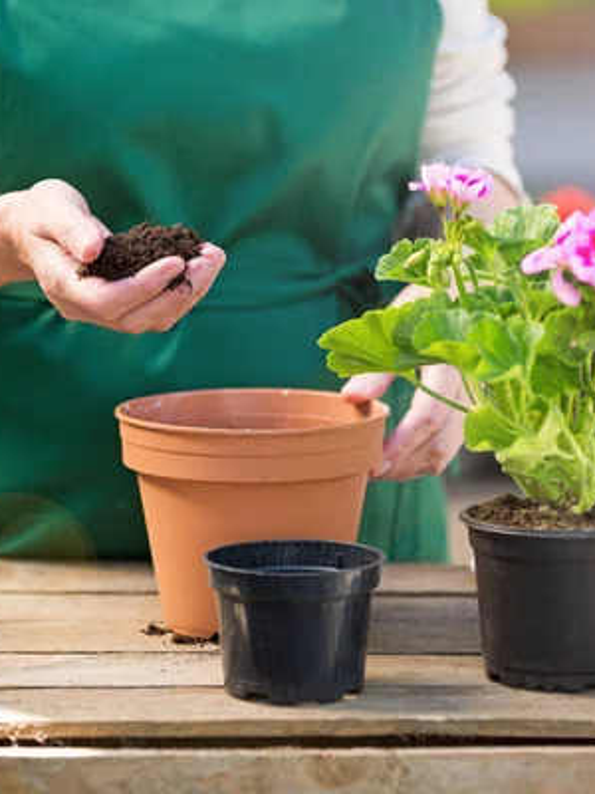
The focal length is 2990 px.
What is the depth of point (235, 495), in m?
1.86
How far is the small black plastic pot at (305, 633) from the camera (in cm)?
173.1
